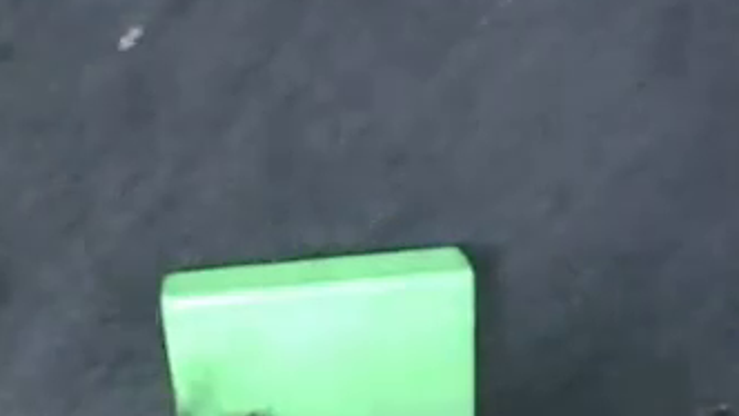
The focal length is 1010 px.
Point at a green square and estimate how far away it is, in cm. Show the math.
Position in the image: (328, 381)
Opposite edges: (176, 413), (475, 385)
Size in pixels = √((475 - 176)² + (413 - 385)²) = 300 px
Physical size ≈ 3.5 cm
Depth = focal length · physical size / size in pixels = 1010 · 3.5 / 300 = 11.8 cm
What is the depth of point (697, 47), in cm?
11.7
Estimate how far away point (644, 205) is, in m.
0.123
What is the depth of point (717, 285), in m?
0.129
